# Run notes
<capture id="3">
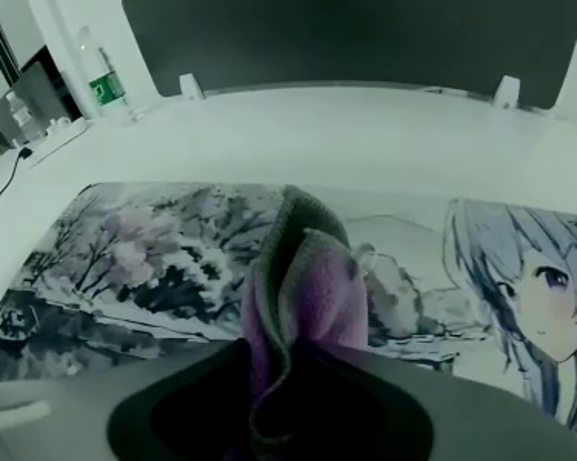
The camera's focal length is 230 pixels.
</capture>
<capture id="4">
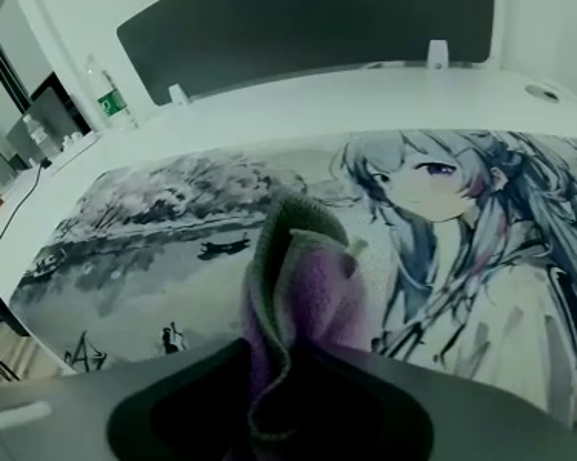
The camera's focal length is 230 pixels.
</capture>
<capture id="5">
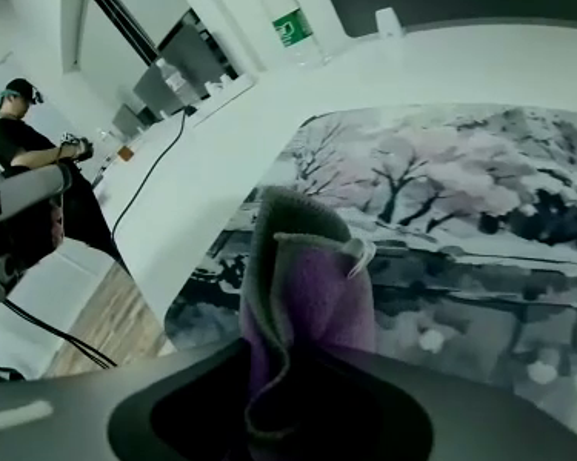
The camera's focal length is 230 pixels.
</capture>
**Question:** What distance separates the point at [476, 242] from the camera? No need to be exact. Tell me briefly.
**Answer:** Roughly 4 in from the viewpoint.

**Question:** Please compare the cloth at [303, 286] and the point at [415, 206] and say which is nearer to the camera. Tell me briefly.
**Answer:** That would be the cloth at [303, 286].

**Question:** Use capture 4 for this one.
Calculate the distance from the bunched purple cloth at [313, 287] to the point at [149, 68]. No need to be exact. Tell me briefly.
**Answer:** approx 26 in

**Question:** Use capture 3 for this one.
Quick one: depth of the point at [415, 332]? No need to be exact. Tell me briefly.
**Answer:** It's roughly 5 in from the lens.

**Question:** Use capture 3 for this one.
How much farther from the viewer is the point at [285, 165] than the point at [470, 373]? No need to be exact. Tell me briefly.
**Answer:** 5 in, approximately.

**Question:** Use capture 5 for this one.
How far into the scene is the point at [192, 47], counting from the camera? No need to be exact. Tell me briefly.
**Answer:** Its depth is about 23 in.

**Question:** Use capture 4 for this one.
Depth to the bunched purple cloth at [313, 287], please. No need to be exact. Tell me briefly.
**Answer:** I'd estimate 4 in.

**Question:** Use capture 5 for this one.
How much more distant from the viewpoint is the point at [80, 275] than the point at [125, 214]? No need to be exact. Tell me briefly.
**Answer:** I'd say 62 in.

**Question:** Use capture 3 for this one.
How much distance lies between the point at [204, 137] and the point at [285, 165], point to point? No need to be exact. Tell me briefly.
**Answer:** I'd say 6 in.

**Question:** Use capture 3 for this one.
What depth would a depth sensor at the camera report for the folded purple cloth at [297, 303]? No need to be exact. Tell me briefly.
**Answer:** I'd say 4 in.

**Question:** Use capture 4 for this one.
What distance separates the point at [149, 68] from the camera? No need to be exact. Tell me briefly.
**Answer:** The depth is 18 in.

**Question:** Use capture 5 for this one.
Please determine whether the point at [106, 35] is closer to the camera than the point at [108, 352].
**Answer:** yes

